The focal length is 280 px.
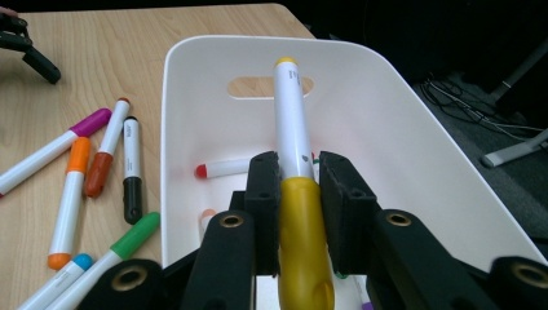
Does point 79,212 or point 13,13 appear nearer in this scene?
point 79,212

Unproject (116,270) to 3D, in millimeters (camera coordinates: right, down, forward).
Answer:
(-33, 24, 58)

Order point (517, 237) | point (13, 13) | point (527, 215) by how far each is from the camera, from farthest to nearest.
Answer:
point (527, 215) → point (13, 13) → point (517, 237)

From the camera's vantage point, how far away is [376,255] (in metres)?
0.074

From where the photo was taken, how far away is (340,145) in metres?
0.302

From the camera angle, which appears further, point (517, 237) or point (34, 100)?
point (34, 100)

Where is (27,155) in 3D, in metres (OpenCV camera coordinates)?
(-0.249, 0.001, 0.283)

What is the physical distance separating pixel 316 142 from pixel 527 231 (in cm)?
137.6

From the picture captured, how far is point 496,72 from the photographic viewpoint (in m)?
1.749

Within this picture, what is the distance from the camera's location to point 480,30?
1.539 metres

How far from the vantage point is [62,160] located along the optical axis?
0.286 m

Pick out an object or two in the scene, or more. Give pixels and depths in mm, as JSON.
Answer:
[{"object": "yellow marker", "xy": [292, 129], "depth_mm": 134}, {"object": "red-capped marker", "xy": [222, 169], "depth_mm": 296}]

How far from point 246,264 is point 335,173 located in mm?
43

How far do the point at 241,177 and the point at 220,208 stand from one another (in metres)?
0.042

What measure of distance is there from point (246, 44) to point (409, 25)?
141.0 centimetres

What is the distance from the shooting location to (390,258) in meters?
0.062

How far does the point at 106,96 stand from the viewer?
35.1 cm

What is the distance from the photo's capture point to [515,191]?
131.4 centimetres
